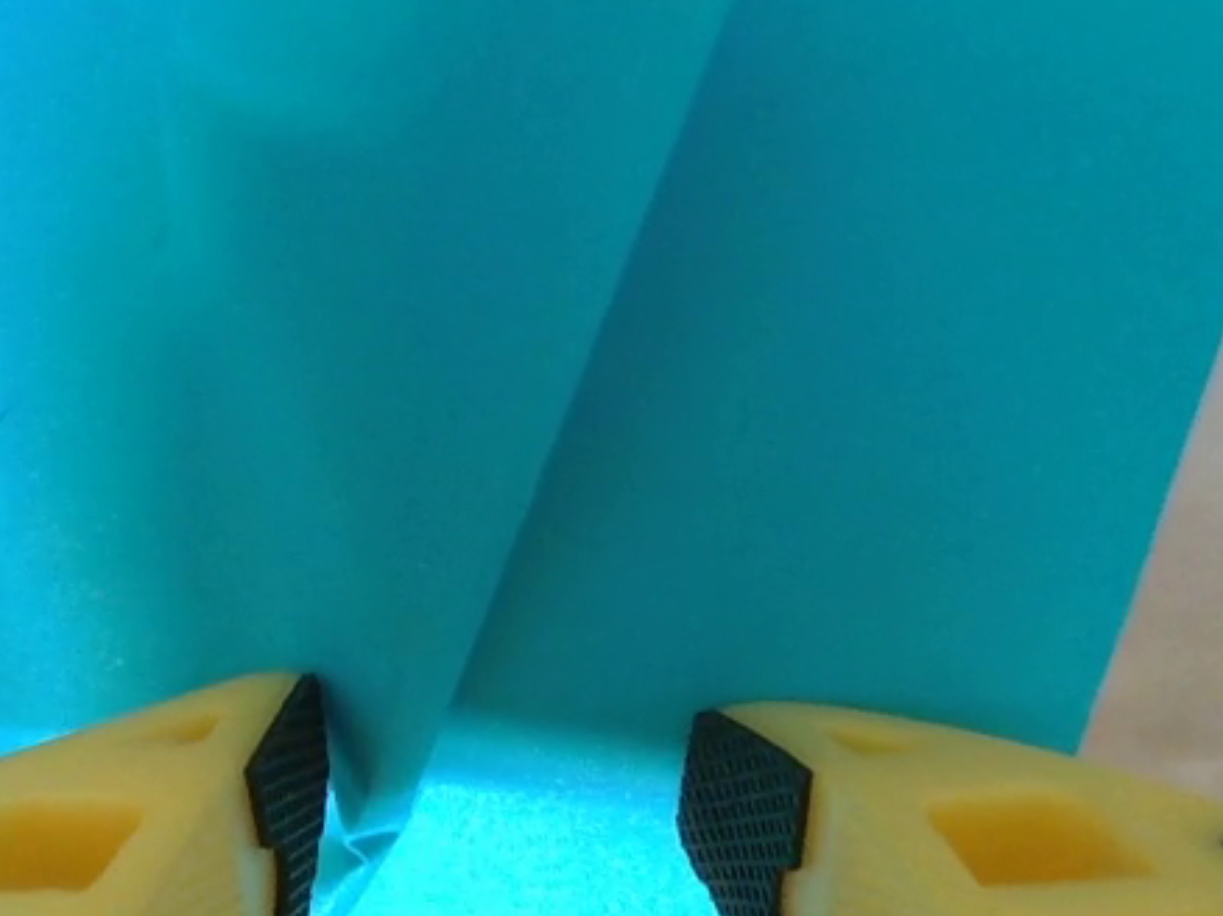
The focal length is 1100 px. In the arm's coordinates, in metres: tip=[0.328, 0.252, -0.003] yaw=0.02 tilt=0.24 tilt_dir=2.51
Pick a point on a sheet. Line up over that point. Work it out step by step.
Sheet: at (978, 300)
Going straight down, the gripper lands at: (538, 725)
Error right in the picture ≈ 0.030 m
Error up in the picture ≈ 0.041 m
Picture right, in the arm's axes = (cos(yaw), sin(yaw)) = (cos(0.02), sin(0.02)) = (1.000, 0.020)
Picture up, in the arm's axes = (-sin(yaw), cos(yaw)) = (-0.020, 1.000)
Move = error right × picture right + error up × picture up = 0.030 × (1.000, 0.020) + 0.041 × (-0.020, 1.000) = (0.029, 0.042) m
Target = tip + move = (0.328, 0.252) + (0.029, 0.042) = (0.357, 0.294) m
Distance to move = √(0.029² + 0.042²) = 0.051 m
Lined up already (within 0.02 m)? 0.051 ≥ 0.02, so no
